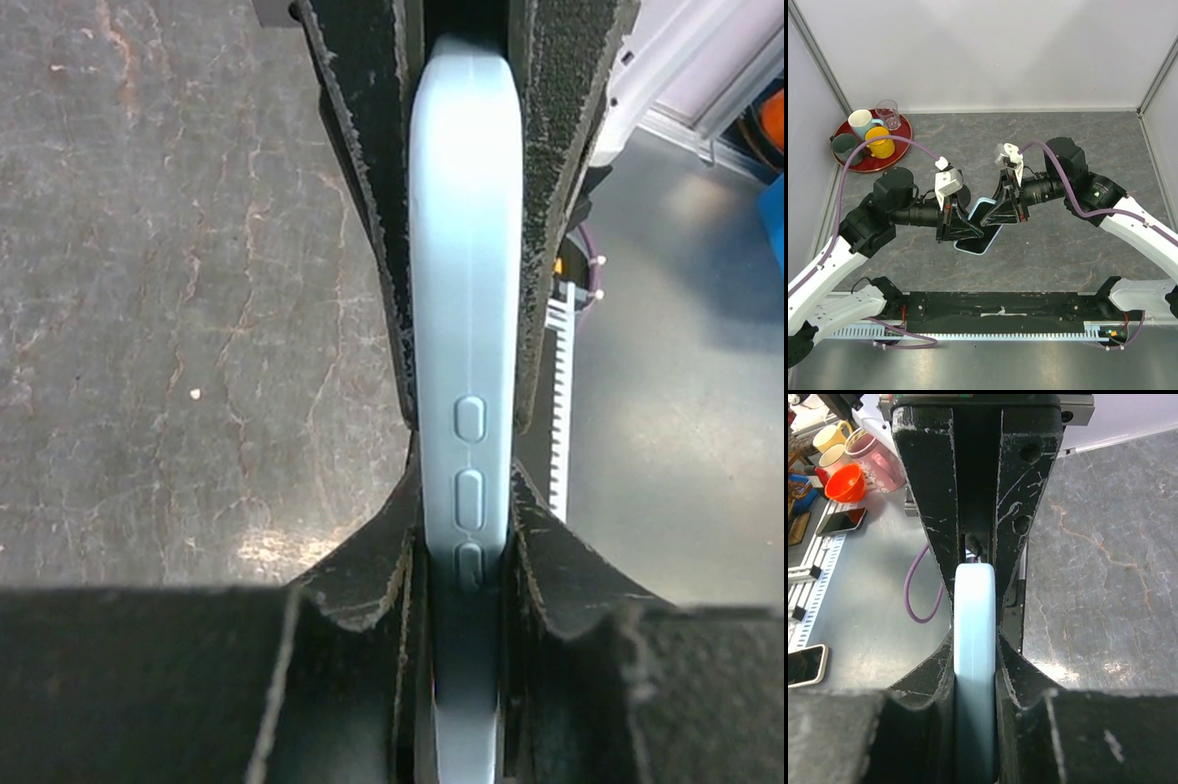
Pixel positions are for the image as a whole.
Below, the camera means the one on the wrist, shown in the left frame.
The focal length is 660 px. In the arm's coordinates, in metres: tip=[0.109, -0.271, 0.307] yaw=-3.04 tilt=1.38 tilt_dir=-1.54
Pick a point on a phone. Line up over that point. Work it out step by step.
Phone: at (463, 235)
Where the gripper would land: (468, 467)
Gap right in the picture ≈ -0.031 m
Gap up in the picture ≈ -0.008 m (measured in the arm's xy plane; from this camera angle, the point appears above the landing spot)
Picture right, in the arm's axes = (cos(yaw), sin(yaw)) = (cos(-3.04), sin(-3.04)) = (-0.995, -0.101)
Picture up, in the arm's axes = (-sin(yaw), cos(yaw)) = (0.101, -0.995)
Move = gap right × picture right + gap up × picture up = -0.031 × (-0.995, -0.101) + (-0.008) × (0.101, -0.995) = (0.030, 0.011) m
Goal = tip + move = (0.109, -0.271) + (0.030, 0.011) = (0.139, -0.260) m
Length of the move = √(0.030² + 0.011²) = 0.032 m
Already lined up (within 0.02 m)? 0.032 ≥ 0.02, so no
